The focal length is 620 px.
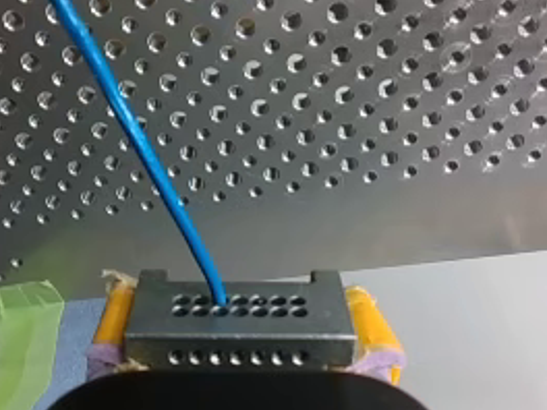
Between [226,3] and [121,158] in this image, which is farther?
[121,158]

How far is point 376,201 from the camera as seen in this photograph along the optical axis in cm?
33.8

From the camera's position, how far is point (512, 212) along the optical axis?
1.129 ft

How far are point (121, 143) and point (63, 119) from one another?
0.101 feet

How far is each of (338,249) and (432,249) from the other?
52 millimetres

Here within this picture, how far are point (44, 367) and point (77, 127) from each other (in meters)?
0.16

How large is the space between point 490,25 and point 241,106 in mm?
114

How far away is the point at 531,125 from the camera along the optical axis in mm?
309

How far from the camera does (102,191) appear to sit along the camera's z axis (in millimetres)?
329

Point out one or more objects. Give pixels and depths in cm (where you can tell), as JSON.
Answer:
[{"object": "perforated table", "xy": [432, 79], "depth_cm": 29.4}, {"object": "blue cable", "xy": [133, 123]}, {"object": "grey perforated connector", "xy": [237, 309]}]

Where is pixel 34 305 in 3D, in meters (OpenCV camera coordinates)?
(-0.151, 0.063, 0.385)

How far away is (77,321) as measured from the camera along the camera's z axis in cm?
39.2

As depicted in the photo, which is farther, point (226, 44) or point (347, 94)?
point (347, 94)

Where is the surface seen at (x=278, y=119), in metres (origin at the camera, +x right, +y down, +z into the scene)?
(0.002, -0.042, 0.304)

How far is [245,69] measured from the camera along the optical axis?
28.9 centimetres

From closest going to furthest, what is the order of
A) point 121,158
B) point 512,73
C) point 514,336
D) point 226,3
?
1. point 226,3
2. point 512,73
3. point 121,158
4. point 514,336

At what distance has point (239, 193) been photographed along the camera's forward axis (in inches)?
13.08

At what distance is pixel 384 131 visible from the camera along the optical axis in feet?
1.02
